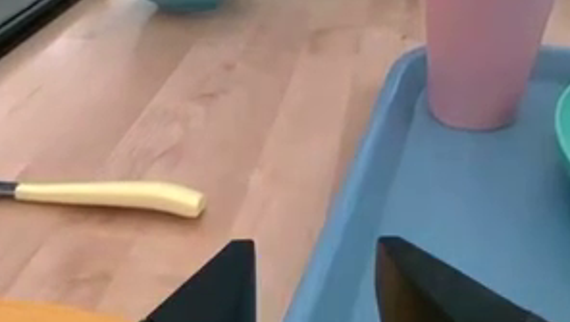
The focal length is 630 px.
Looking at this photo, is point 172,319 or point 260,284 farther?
point 260,284

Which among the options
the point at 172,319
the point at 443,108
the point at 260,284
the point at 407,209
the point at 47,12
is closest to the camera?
the point at 172,319

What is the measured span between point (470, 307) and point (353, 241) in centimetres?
22.0

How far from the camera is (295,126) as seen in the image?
412mm

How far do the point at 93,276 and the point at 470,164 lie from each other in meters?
0.219

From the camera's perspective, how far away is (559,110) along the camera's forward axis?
1.117 ft

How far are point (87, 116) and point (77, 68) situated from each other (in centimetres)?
8.4

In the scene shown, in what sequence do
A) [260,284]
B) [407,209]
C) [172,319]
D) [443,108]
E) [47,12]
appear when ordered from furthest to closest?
1. [47,12]
2. [443,108]
3. [407,209]
4. [260,284]
5. [172,319]

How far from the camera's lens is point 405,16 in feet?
1.885

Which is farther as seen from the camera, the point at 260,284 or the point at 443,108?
the point at 443,108

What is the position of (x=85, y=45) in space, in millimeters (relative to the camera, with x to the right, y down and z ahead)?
(-177, -102, 541)

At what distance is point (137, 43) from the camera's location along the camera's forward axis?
1.762 feet

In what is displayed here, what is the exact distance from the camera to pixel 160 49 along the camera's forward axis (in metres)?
0.528

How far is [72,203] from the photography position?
34.6 centimetres

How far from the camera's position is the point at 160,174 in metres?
0.371

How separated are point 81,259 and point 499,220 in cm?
21.4

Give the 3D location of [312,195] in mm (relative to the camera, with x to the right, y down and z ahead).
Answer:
(15, 19, 351)

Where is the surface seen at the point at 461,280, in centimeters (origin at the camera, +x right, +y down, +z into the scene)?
(2.4, 1.7, 8.8)

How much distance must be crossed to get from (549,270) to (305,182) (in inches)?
5.30

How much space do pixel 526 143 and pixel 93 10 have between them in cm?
43.0

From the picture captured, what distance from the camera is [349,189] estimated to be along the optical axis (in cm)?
31.2

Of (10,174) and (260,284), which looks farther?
(10,174)

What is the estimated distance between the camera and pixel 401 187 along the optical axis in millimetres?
353
